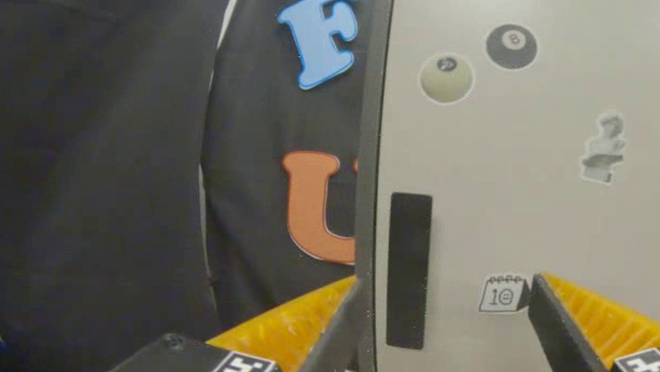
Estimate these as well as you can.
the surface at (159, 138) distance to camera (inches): 33.1
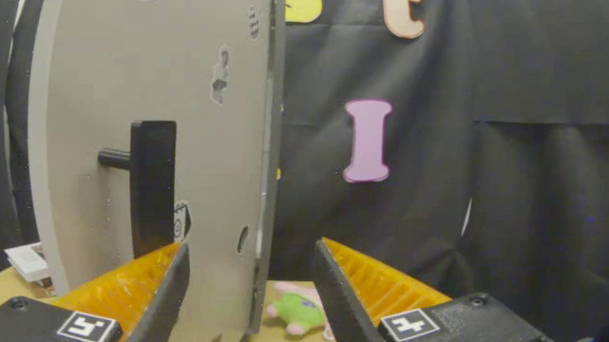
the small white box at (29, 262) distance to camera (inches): 20.5
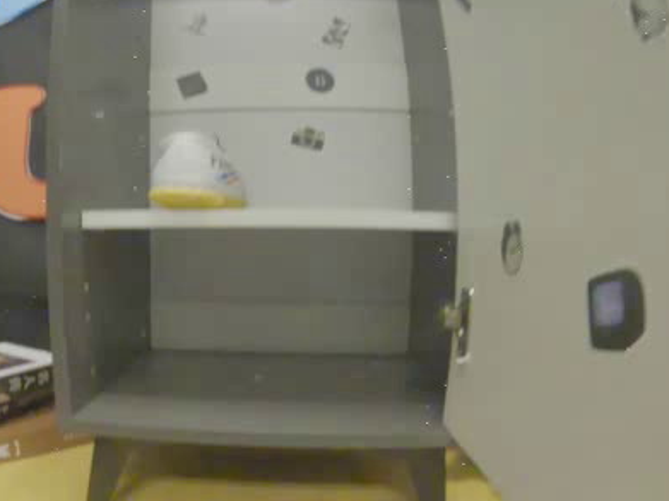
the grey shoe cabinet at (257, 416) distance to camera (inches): 18.3
